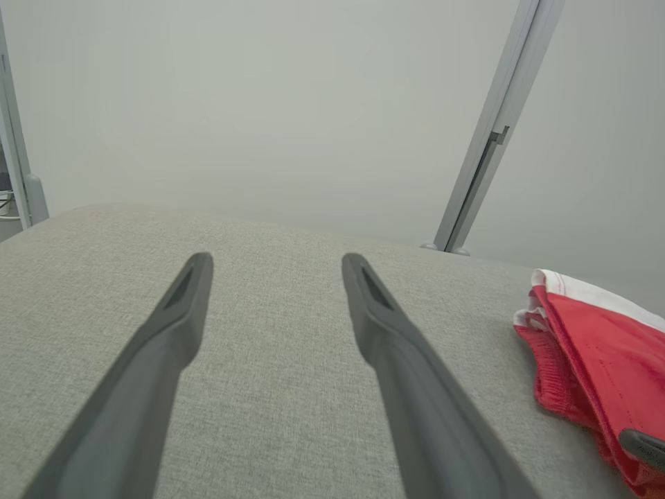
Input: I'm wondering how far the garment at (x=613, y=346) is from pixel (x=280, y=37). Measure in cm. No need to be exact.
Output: 65 centimeters
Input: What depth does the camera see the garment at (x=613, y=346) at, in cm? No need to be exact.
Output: 26 centimeters
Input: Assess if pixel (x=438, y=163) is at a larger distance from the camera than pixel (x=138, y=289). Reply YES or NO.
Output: YES
